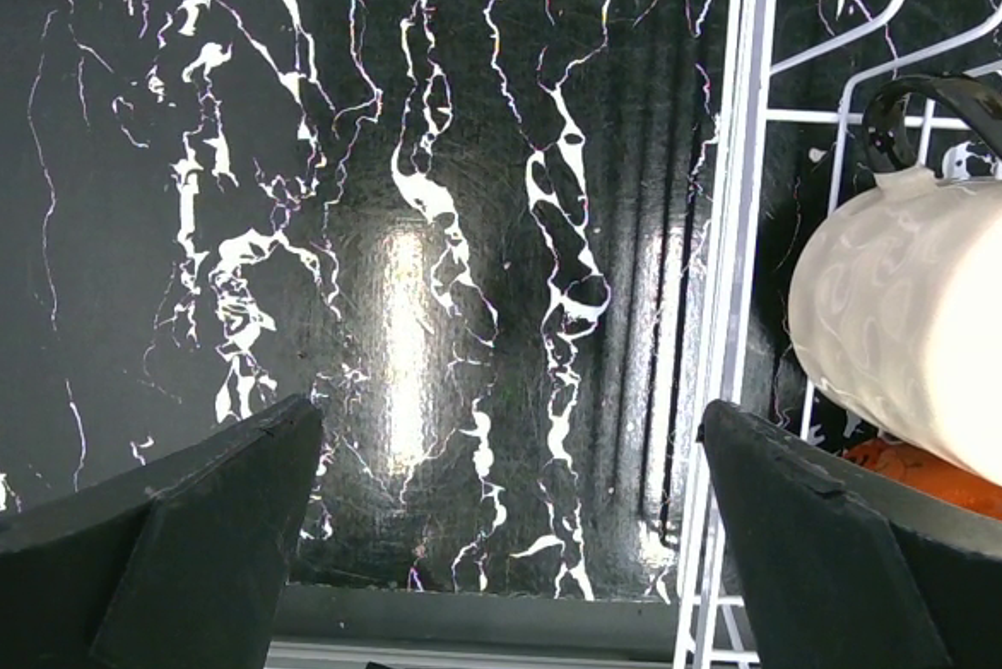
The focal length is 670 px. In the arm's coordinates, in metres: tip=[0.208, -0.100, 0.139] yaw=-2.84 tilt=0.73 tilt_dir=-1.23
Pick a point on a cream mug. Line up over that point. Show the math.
Cream mug: at (927, 291)
Where the gripper would land: (526, 332)
Gap right in the image ≈ 0.104 m
Gap up in the image ≈ 0.027 m
Image right, in the arm's axes = (cos(yaw), sin(yaw)) = (cos(-2.84), sin(-2.84)) = (-0.955, -0.297)
Image up, in the arm's axes = (-sin(yaw), cos(yaw)) = (0.297, -0.955)
Move = gap right × image right + gap up × image up = 0.104 × (-0.955, -0.297) + 0.027 × (0.297, -0.955) = (-0.091, -0.057) m
Target = tip + move = (0.208, -0.100) + (-0.091, -0.057) = (0.117, -0.157) m
Length of the move = √((-0.091)² + (-0.057)²) = 0.107 m
Lined up before the move (within 0.02 m)? 0.107 ≥ 0.02, so no
